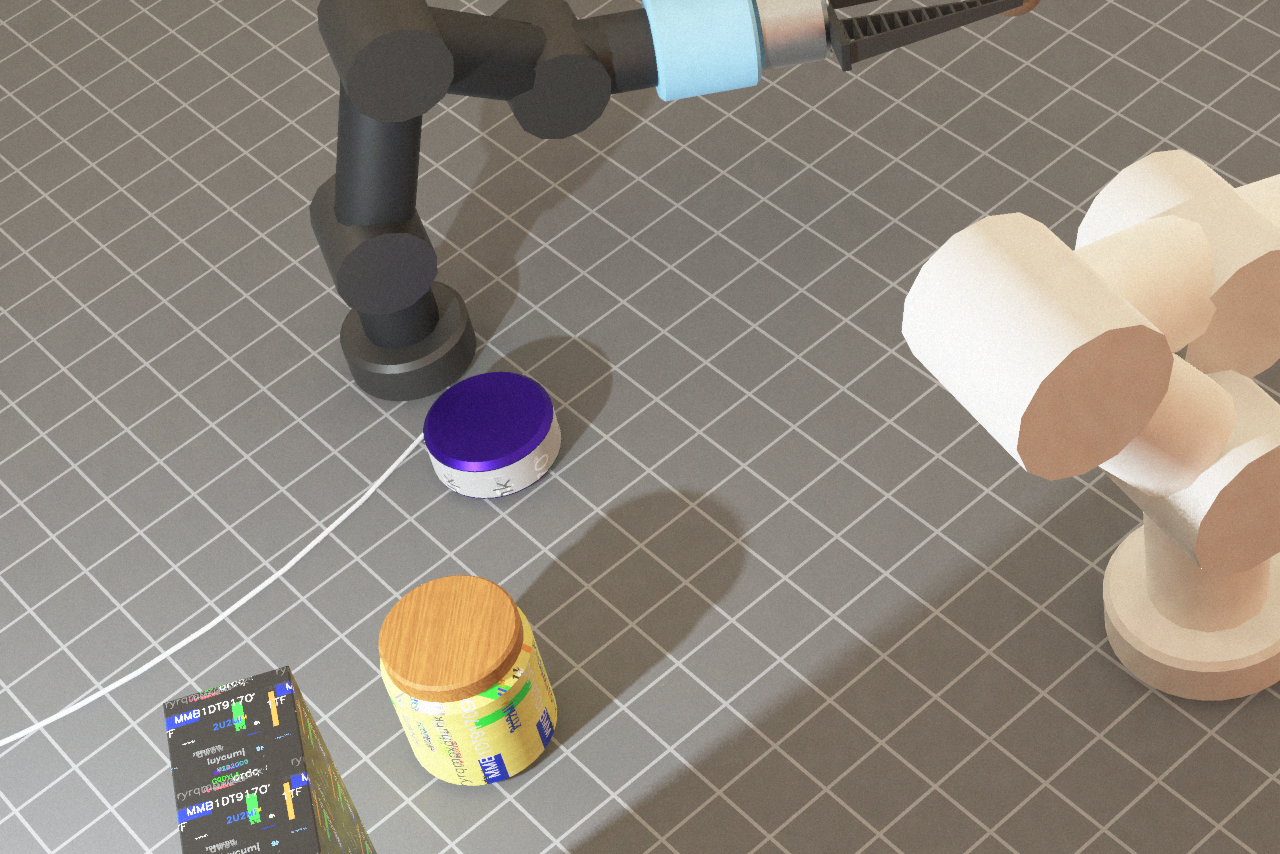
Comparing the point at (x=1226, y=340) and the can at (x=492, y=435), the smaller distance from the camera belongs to the point at (x=1226, y=340).
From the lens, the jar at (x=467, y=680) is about 4.5 feet away.
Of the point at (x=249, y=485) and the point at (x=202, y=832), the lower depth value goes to the point at (x=202, y=832).
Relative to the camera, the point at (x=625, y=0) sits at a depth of 6.3 feet.
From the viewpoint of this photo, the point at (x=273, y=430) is 5.5 feet away.
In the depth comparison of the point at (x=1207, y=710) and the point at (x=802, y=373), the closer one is the point at (x=1207, y=710).
